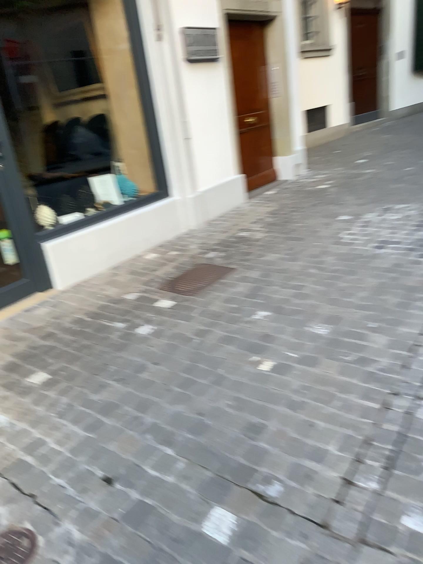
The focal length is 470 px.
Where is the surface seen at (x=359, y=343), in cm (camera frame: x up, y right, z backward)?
(-34, 75, -236)

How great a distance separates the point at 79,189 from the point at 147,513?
337 cm

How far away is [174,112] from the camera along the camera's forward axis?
424cm

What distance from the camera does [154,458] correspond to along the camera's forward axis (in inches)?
70.9

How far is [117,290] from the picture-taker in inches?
134

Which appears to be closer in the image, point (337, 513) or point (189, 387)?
point (337, 513)

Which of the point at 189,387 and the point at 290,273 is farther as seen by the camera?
the point at 290,273

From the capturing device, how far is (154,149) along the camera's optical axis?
14.2 feet

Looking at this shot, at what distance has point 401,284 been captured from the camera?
2918mm

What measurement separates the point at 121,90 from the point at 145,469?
3.63 meters

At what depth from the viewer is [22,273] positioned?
3.40 meters

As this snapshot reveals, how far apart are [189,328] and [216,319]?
0.57 ft

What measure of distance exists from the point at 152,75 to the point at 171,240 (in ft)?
4.74

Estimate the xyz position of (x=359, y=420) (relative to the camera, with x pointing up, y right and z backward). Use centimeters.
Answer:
(-57, 59, -185)

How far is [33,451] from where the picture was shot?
75.5 inches

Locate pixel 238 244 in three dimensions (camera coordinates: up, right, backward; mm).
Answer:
(267, 235, -4012)

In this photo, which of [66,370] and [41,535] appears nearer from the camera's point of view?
[41,535]

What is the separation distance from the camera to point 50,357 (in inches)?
103

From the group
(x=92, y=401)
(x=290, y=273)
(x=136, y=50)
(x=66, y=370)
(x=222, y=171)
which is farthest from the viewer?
(x=222, y=171)

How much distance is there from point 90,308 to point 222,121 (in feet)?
8.60

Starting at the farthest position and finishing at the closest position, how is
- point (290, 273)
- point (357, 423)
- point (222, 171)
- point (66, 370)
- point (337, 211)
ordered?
point (222, 171), point (337, 211), point (290, 273), point (66, 370), point (357, 423)

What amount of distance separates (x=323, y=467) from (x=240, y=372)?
2.30 ft

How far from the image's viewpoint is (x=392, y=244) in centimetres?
354
